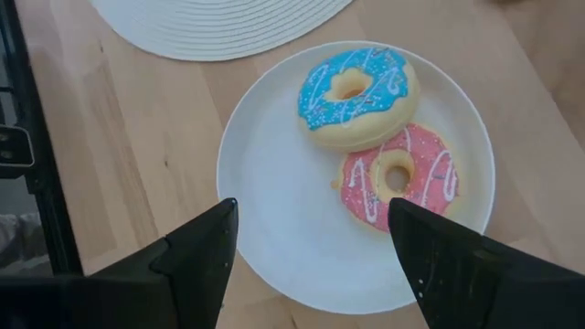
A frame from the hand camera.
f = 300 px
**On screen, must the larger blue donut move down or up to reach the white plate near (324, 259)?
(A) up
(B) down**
B

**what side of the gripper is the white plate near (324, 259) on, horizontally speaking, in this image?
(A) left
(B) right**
B

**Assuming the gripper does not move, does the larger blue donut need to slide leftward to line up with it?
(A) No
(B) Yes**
B

